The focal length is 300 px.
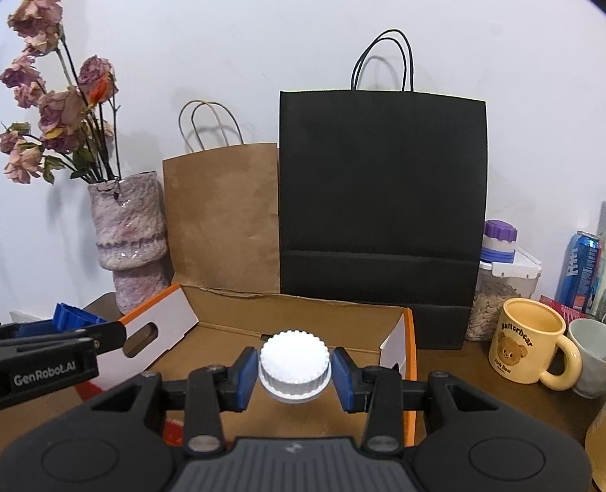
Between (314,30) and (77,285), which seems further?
(77,285)

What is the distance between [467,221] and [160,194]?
0.495 metres

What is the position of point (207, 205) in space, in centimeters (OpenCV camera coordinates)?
(-14.5, -6.4, 44.8)

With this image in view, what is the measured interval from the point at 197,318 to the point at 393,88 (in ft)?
1.542

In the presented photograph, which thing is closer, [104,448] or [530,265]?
[104,448]

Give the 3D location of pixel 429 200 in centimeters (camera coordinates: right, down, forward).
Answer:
(15.0, -5.7, 33.7)

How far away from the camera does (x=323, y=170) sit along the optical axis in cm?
35.7

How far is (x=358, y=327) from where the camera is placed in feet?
1.221

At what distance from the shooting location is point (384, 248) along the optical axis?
36.4cm

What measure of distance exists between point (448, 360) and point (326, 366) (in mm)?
293

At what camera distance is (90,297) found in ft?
2.107

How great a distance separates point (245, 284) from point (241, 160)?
7.19 inches

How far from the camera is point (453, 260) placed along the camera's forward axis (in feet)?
1.138

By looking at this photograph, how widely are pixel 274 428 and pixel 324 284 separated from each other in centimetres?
19.0

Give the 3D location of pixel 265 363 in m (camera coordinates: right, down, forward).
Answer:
(-0.018, 0.055, 0.135)

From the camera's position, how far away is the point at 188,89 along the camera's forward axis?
46.1cm

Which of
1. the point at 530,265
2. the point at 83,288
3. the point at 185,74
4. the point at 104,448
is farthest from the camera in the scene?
the point at 83,288

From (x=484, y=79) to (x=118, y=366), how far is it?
0.660 m

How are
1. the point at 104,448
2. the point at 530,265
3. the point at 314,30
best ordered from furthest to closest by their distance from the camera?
1. the point at 314,30
2. the point at 530,265
3. the point at 104,448

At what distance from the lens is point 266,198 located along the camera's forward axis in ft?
1.414

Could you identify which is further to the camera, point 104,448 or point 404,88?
point 404,88

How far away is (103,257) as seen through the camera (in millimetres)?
431

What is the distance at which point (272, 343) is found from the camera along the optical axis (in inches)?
5.80
